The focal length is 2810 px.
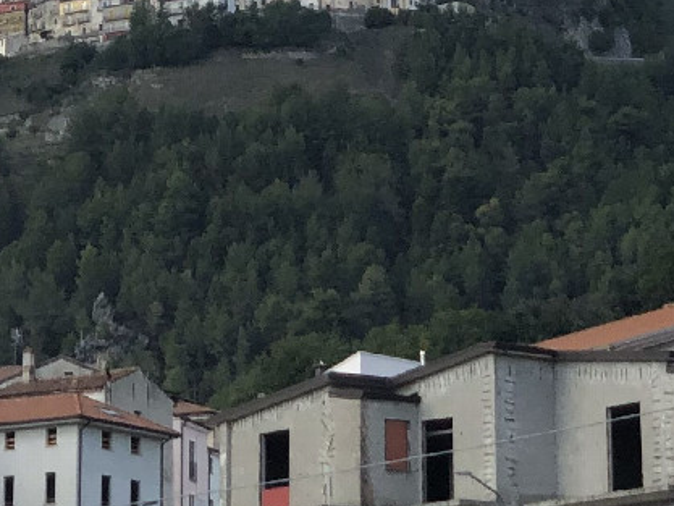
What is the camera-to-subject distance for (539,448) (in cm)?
5769

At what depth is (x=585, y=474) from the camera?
56814mm

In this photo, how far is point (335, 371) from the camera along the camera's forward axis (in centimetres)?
6270

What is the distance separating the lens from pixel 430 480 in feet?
194

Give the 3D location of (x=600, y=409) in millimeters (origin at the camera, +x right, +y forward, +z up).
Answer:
(5311, 56828, -3159)

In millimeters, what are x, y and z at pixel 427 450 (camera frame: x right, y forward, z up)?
(1909, 59427, -4161)

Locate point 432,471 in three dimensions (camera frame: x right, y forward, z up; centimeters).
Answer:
(201, 5928, -459)

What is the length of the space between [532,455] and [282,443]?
21.2 feet

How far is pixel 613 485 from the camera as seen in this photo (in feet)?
184

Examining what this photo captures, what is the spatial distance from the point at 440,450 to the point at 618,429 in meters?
4.26

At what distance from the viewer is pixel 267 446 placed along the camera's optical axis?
61.7m

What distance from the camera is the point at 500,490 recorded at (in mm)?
56844

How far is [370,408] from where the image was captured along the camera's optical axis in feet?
196

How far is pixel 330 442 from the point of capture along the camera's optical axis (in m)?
59.9
